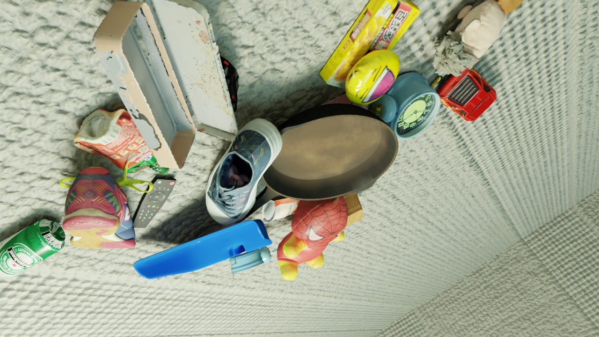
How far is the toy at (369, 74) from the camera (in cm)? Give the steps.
Edge pixels: (349, 99), (395, 53)
Physical span ≈ 9.7 cm
Span in the image = √((395 - 349)² + (99 - 53)²) = 65 px
Focal length ≈ 430 px
Distance = focal length × physical span / span in the image = 430 × 9.7 / 65 = 64.2 cm
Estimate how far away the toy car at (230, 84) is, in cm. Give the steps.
Edge pixels: (222, 56), (235, 112)
Physical span ≈ 7.4 cm
Span in the image = √((235 - 222)² + (112 - 56)²) = 57 px
Distance = focal length × physical span / span in the image = 430 × 7.4 / 57 = 55.8 cm
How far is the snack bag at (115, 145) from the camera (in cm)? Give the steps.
Edge pixels: (80, 127), (168, 170)
Physical span ≈ 13.4 cm
Span in the image = √((168 - 80)² + (170 - 127)²) = 98 px
Distance = focal length × physical span / span in the image = 430 × 13.4 / 98 = 58.8 cm
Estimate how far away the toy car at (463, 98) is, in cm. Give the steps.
Edge pixels: (446, 75), (483, 112)
Physical span ≈ 10.1 cm
Span in the image = √((483 - 446)² + (112 - 75)²) = 52 px
Distance = focal length × physical span / span in the image = 430 × 10.1 / 52 = 83.5 cm
